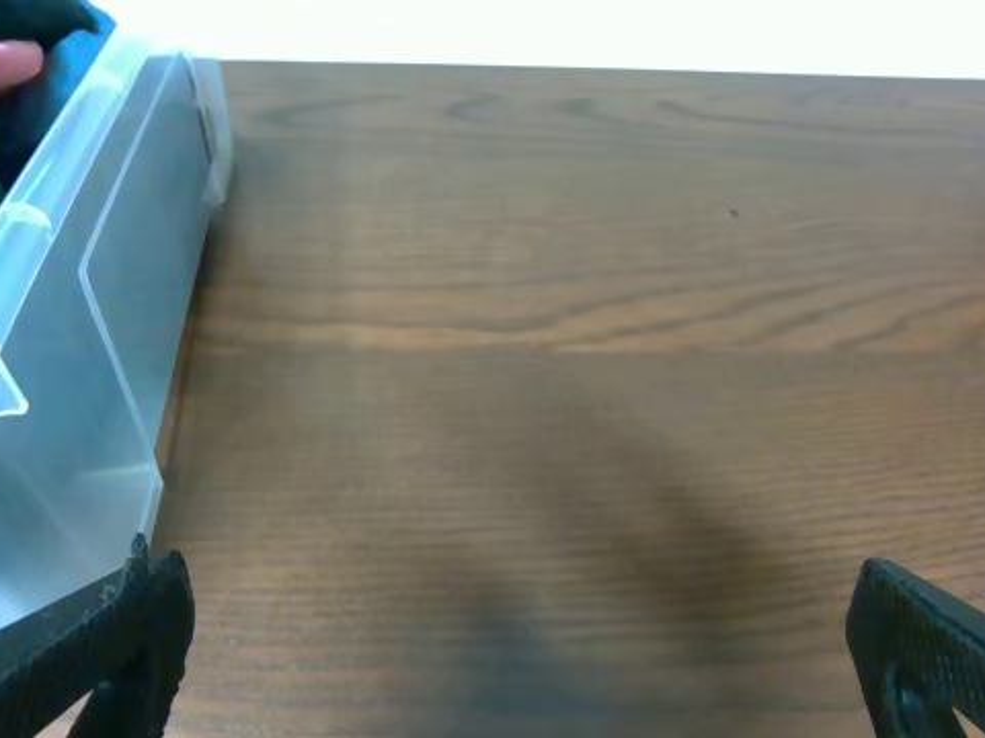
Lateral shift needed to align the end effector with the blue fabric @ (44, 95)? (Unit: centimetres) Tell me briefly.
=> Estimate: 20.5 cm left.
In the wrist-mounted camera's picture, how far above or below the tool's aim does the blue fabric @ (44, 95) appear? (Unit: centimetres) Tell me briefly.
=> Just 6.0 cm up.
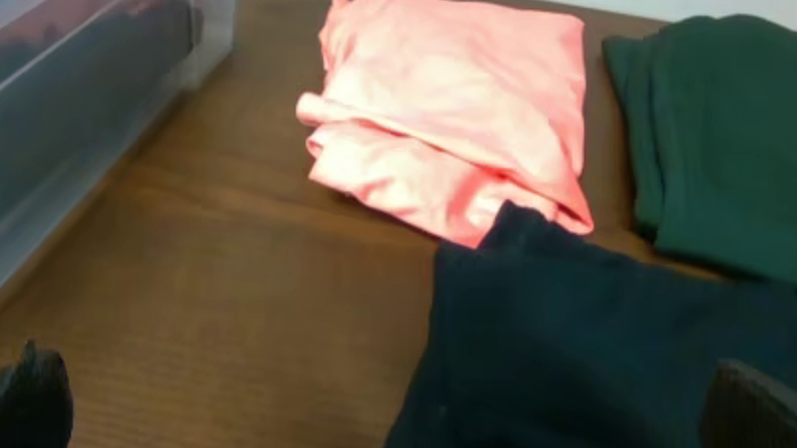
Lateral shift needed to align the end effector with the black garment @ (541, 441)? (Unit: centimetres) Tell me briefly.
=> Estimate: 5.4 cm right.
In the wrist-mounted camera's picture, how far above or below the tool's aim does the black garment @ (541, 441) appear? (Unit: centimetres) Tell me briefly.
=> Just 10.6 cm down.
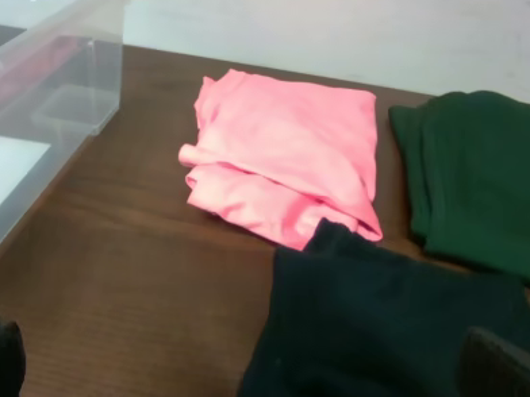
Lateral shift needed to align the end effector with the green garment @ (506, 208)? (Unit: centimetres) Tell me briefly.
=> Estimate: 20.6 cm right.
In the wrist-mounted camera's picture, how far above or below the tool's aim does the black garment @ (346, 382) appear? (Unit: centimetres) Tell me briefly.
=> Just 10.6 cm down.
